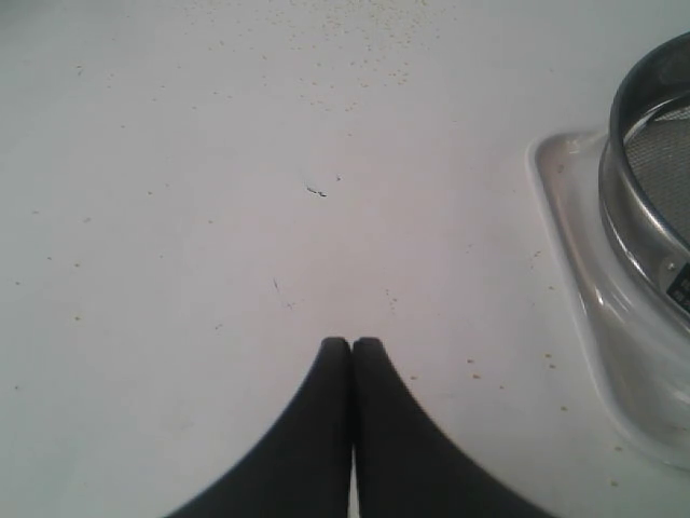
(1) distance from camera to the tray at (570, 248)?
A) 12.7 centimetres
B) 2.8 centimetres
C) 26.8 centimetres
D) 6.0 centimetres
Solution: C
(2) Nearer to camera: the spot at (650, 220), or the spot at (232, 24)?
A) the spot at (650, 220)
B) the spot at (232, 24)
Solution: A
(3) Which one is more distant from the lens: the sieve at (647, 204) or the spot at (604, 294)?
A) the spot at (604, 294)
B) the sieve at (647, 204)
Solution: A
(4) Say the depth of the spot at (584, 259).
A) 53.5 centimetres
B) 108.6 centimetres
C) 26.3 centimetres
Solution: C
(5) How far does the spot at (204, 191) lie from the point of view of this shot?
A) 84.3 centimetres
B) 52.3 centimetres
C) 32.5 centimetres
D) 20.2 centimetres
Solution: C
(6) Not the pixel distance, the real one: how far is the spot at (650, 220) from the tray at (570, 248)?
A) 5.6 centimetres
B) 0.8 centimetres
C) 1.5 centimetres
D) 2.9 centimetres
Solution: A
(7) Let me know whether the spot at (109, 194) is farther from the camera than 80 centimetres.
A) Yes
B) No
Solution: B
